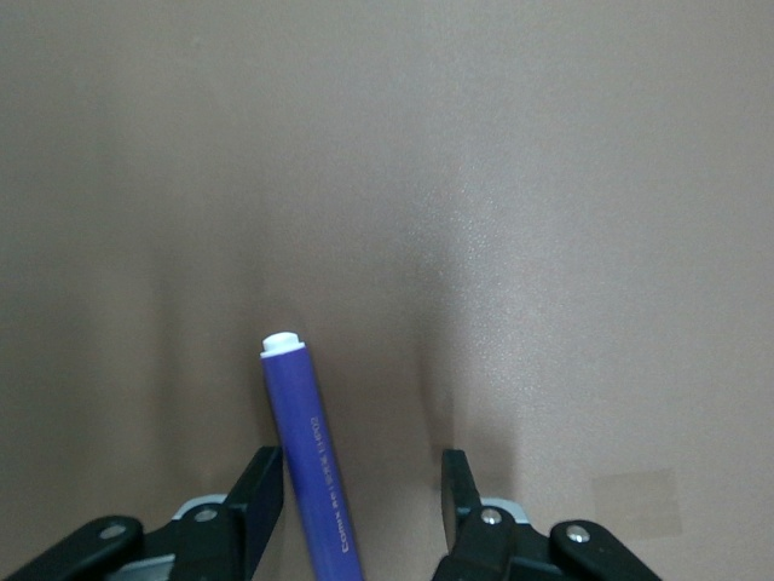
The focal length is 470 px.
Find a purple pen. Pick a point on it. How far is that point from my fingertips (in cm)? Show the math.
Where the fingertips would meet: at (361, 473), depth: about 16.4 cm
Purple pen: at (288, 372), depth: about 15.4 cm
Forward = object depth - fingertip depth = 15.4 - 16.4 = -1.0 cm
Right of the fingertips: about -2.3 cm
Down from the fingertips: about -3.7 cm
Distance = sqrt(forward^2 + right^2 + down^2) = sqrt((-1.0)^2 + (-2.3)^2 + (-3.7)^2) = 4.5 cm
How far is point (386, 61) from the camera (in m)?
0.163
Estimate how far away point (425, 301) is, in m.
0.162
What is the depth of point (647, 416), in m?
0.161
